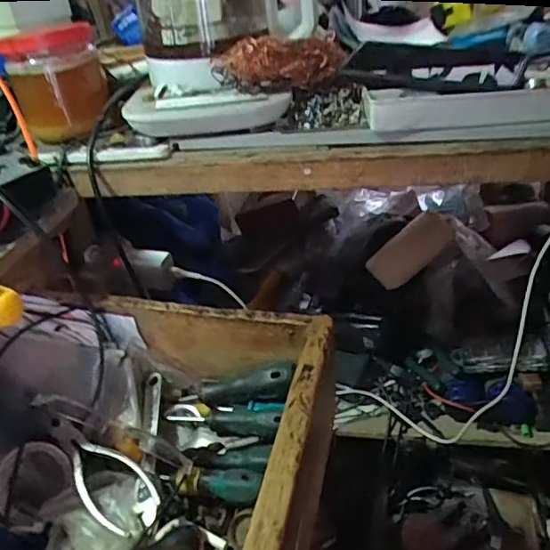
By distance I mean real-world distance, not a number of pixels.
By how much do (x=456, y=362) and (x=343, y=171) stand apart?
0.354m

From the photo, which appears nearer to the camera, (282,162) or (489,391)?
(282,162)

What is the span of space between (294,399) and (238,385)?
10.6 cm

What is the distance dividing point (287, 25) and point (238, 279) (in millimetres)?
385

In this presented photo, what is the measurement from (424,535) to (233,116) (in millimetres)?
611

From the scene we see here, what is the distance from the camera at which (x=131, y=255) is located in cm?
60.0

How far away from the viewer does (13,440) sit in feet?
1.419

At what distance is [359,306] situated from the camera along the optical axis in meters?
0.789

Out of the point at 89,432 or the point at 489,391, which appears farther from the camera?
the point at 489,391

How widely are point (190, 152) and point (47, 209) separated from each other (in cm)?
13.7

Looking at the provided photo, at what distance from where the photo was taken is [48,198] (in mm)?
476

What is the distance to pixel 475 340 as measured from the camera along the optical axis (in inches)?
28.93

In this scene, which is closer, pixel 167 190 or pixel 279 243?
pixel 167 190

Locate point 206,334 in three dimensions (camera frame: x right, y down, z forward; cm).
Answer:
(-6.1, 5.2, 47.8)

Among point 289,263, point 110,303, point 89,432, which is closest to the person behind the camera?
point 89,432

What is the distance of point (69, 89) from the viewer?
21.89 inches

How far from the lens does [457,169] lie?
0.462 meters

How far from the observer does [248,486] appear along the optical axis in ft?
1.317

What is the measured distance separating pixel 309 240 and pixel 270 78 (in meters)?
0.404

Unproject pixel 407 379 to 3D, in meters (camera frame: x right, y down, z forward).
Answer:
(0.179, 0.141, 0.732)

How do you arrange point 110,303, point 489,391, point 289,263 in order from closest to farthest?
point 110,303 < point 489,391 < point 289,263

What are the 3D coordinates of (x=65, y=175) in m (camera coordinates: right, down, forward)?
(-0.207, -0.098, 0.534)

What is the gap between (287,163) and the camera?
48.5 cm
